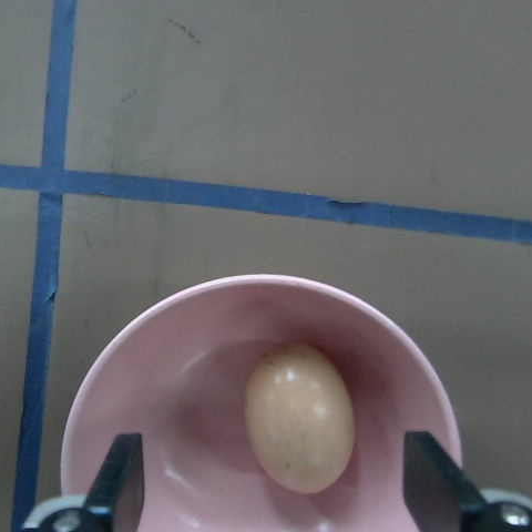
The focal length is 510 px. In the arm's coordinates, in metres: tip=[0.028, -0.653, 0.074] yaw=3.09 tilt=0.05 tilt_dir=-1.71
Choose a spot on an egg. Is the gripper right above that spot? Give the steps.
Egg: at (300, 417)
Going straight down, the gripper lands at: (263, 415)
Error right in the picture: about 0.013 m
Error up in the picture: about 0.000 m
Picture right, in the arm's axes = (cos(yaw), sin(yaw)) = (cos(3.09), sin(3.09)) = (-0.999, 0.052)
Picture up, in the arm's axes = (-sin(yaw), cos(yaw)) = (-0.052, -0.999)
Move = error right * picture right + error up * picture up = 0.013 * (-0.999, 0.052) + 0.000 * (-0.052, -0.999) = (-0.013, 0.001) m
Target = tip + move = (0.028, -0.653) + (-0.013, 0.001) = (0.015, -0.652) m
Distance to move = sqrt((-0.013)^2 + 0.001^2) = 0.013 m
Lined up (within 0.02 m)? 0.013 < 0.02, so yes
